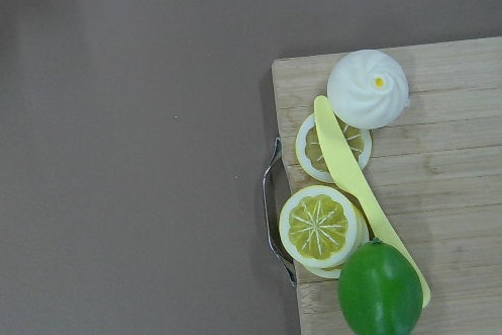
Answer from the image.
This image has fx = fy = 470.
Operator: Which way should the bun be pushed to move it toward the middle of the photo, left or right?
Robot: left
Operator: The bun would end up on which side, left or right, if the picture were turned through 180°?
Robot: left
